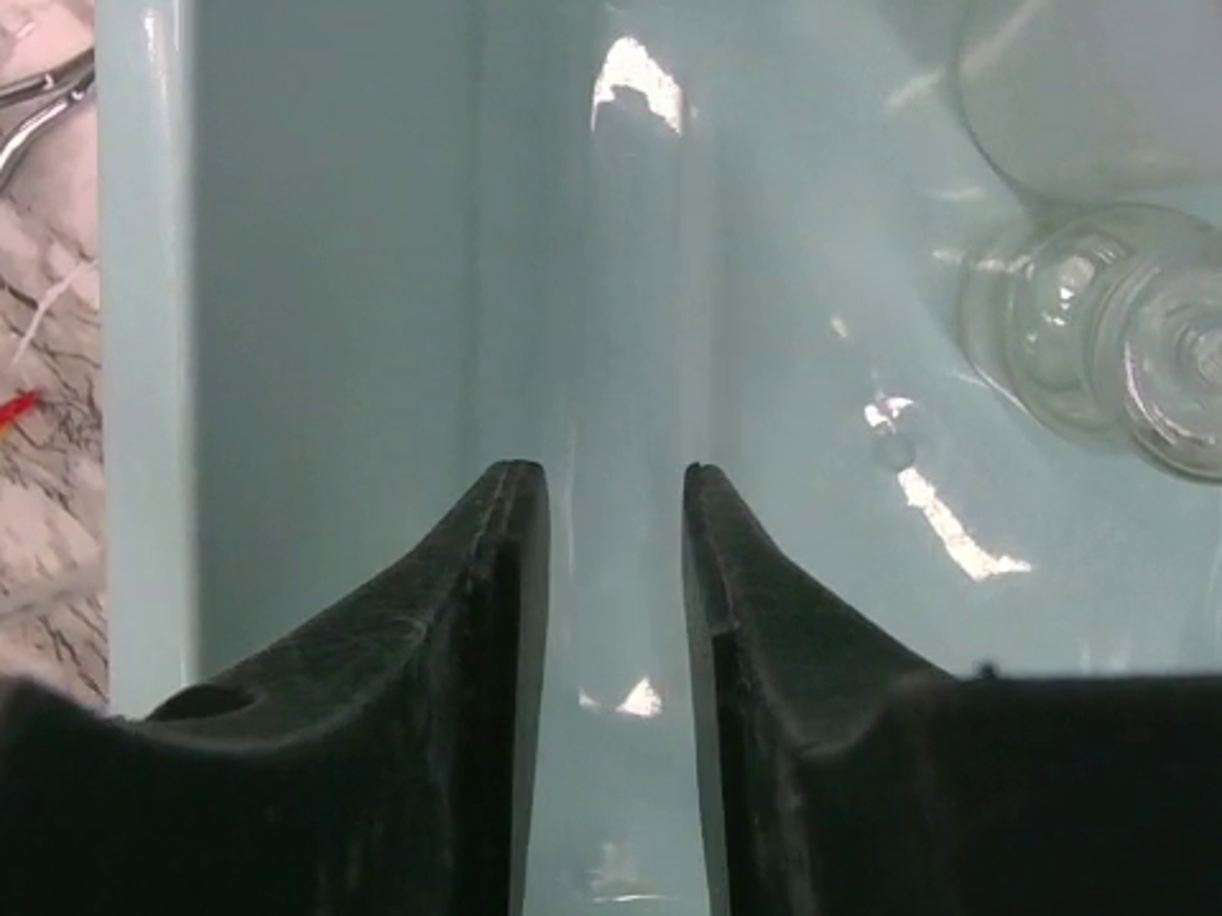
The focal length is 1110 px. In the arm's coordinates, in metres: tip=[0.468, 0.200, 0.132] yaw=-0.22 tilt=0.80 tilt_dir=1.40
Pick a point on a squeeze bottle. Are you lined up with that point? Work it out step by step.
Squeeze bottle: at (1146, 59)
Where the gripper would land if it went straight down: (661, 390)
Gap right in the image ≈ 0.070 m
Gap up in the image ≈ 0.055 m
Image right, in the arm's axes = (cos(yaw), sin(yaw)) = (cos(-0.22), sin(-0.22)) = (0.976, -0.218)
Image up, in the arm's axes = (-sin(yaw), cos(yaw)) = (0.218, 0.976)
Move = gap right * image right + gap up * image up = 0.070 * (0.976, -0.218) + 0.055 * (0.218, 0.976) = (0.080, 0.038) m
Target = tip + move = (0.468, 0.200) + (0.080, 0.038) = (0.548, 0.238) m
Distance to move = sqrt(0.080^2 + 0.038^2) = 0.089 m
Lined up (within 0.02 m)? 0.089 >= 0.02, so no
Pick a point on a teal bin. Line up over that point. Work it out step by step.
Teal bin: at (139, 108)
Where the gripper would land if it went straight down: (661, 390)
Gap right in the image ≈ -0.046 m
Gap up in the image ≈ 0.046 m
Image right, in the arm's axes = (cos(yaw), sin(yaw)) = (cos(-0.22), sin(-0.22)) = (0.976, -0.218)
Image up, in the arm's axes = (-sin(yaw), cos(yaw)) = (0.218, 0.976)
Move = gap right * image right + gap up * image up = -0.046 * (0.976, -0.218) + 0.046 * (0.218, 0.976) = (-0.035, 0.055) m
Target = tip + move = (0.468, 0.200) + (-0.035, 0.055) = (0.433, 0.255) m
Distance to move = sqrt((-0.035)^2 + 0.055^2) = 0.065 m
Lined up before moving (within 0.02 m)? 0.065 >= 0.02, so no
